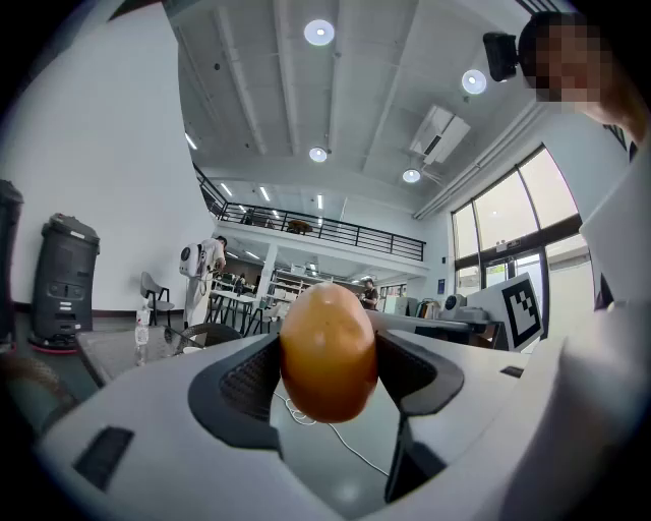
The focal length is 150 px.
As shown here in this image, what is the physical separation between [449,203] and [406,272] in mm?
2634

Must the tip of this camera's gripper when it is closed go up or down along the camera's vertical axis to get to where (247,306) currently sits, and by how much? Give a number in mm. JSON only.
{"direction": "down", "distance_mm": 839}

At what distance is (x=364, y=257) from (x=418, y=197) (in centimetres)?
353.2

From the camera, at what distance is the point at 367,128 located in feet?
12.01

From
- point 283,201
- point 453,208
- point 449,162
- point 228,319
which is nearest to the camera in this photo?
point 228,319

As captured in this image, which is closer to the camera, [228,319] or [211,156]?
[228,319]

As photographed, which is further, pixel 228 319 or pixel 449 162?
pixel 449 162

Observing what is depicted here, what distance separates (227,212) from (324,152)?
4.30m

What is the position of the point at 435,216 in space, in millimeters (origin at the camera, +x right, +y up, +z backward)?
(3863, 1522, -4622)

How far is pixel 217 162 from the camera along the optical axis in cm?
530.3

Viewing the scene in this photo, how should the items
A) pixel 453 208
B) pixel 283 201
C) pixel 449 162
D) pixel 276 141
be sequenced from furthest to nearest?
1. pixel 283 201
2. pixel 276 141
3. pixel 453 208
4. pixel 449 162

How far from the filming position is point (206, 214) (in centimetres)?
262.8

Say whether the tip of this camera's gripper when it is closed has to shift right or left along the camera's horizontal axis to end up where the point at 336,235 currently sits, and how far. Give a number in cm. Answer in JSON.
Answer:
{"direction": "right", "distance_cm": 34.1}

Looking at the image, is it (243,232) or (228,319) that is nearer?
(228,319)

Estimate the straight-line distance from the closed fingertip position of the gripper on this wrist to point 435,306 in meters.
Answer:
4.54

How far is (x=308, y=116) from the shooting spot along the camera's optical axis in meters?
3.67

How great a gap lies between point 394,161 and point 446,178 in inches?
70.10

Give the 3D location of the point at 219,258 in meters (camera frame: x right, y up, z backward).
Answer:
(-1.442, 0.007, -1.837)

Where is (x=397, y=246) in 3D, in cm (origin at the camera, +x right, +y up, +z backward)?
(251.6, 44.9, -511.7)

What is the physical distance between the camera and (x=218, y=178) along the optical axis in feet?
17.69

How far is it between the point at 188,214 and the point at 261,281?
2.64m

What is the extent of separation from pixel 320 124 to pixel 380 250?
4.53 m

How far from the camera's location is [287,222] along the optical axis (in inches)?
202.55

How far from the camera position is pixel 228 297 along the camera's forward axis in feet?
7.19

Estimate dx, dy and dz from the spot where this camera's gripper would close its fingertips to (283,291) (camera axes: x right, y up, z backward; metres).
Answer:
(-1.256, -0.890, -4.255)

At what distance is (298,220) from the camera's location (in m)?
5.09

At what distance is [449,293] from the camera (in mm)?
3591
